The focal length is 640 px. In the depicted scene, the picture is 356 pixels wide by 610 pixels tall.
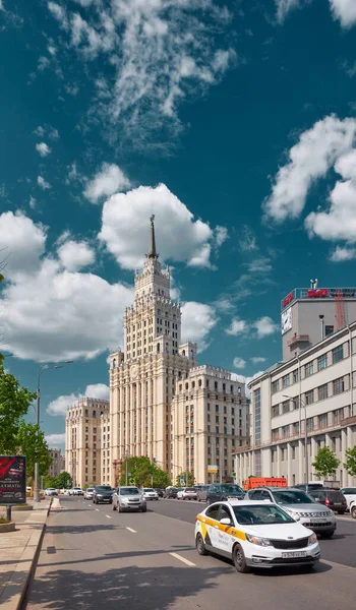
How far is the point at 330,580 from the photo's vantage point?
39.0ft

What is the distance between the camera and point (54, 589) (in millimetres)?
11500

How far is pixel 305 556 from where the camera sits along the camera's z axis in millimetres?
12312

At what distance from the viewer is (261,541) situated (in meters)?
12.3

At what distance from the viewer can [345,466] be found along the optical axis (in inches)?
2121

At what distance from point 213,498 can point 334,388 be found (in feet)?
112

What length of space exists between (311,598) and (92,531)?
15451mm

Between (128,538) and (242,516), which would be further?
(128,538)

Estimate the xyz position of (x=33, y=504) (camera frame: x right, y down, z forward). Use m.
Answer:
(-10.48, 14.45, 46.34)

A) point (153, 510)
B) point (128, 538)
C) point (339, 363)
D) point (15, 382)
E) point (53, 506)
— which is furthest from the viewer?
point (339, 363)

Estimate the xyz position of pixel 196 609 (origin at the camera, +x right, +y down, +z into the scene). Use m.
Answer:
(0.28, 4.52, 9.51)

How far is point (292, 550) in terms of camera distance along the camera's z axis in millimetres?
12250

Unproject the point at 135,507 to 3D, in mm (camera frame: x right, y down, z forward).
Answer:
(-2423, 11650, 36812)

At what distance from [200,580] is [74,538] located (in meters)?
10.3

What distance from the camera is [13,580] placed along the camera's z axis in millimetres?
11305

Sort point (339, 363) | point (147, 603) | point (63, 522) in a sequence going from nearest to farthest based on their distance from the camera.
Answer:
point (147, 603) → point (63, 522) → point (339, 363)

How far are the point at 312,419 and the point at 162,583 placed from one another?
66163 mm

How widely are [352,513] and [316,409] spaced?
41164 millimetres

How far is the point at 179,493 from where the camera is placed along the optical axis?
75.9m

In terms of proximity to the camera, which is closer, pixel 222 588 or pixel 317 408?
pixel 222 588

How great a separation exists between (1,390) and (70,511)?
63.2 ft

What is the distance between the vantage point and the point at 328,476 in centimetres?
6806

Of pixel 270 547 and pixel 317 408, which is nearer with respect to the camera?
pixel 270 547
